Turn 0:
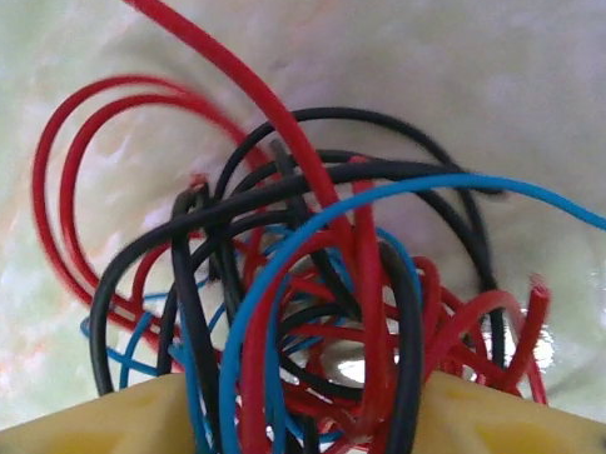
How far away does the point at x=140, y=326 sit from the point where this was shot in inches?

6.1 inches

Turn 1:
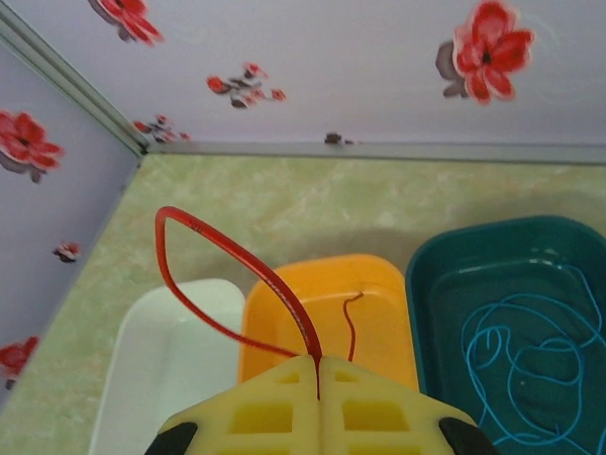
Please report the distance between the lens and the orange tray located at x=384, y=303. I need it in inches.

16.0 inches

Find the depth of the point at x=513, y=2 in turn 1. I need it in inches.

12.8 inches

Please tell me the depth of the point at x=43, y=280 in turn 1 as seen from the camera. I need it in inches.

25.4 inches

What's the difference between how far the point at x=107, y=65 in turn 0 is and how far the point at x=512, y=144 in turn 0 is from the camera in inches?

0.8 inches

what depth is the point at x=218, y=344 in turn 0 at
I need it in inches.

6.3 inches

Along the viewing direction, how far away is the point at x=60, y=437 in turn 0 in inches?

2.7 inches

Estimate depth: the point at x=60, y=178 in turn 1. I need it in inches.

25.4 inches

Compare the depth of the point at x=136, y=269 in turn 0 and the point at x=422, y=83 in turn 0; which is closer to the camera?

The point at x=422, y=83 in turn 0

